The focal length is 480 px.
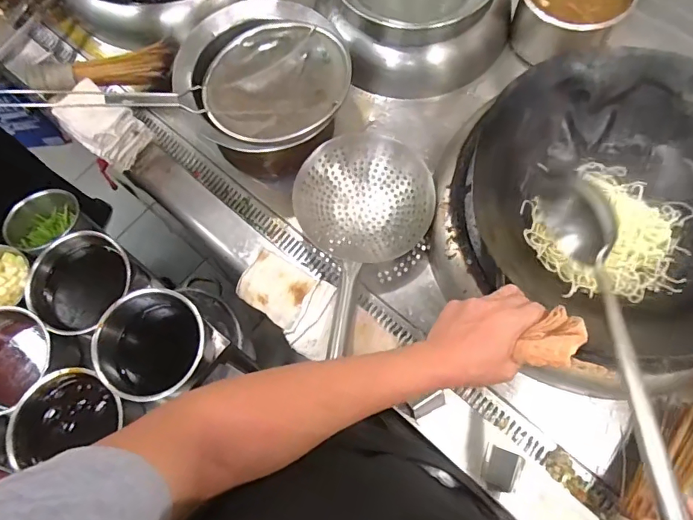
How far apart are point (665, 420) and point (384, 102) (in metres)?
0.706

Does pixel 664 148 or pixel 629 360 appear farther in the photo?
pixel 664 148

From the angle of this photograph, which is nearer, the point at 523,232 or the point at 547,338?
the point at 547,338

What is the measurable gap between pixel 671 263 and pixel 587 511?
369 millimetres

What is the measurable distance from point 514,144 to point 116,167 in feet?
2.197

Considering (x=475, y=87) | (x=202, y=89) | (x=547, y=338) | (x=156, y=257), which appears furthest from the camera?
(x=156, y=257)

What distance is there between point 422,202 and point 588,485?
50.6cm

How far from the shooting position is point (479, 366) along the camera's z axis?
48.9cm

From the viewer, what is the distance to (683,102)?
72.9 cm

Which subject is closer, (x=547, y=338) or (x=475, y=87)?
(x=547, y=338)

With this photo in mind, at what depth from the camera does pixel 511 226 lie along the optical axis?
0.713m

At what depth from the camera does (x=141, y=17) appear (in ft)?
3.502

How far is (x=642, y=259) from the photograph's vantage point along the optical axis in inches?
28.13

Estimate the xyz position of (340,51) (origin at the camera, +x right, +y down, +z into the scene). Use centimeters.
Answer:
(-1.0, -34.0, 78.7)

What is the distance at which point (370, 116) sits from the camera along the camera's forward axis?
947 millimetres

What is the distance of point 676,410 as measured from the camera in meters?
0.708

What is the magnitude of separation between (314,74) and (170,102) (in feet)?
0.792

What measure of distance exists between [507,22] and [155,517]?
100.1cm

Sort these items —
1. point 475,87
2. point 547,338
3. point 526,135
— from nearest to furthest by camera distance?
point 547,338 → point 526,135 → point 475,87

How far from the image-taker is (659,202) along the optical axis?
76.0 cm

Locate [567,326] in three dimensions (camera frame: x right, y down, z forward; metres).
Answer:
(0.235, 0.071, 0.526)

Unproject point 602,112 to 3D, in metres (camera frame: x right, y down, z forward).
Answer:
(0.391, -0.225, 0.760)

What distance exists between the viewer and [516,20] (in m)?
0.939
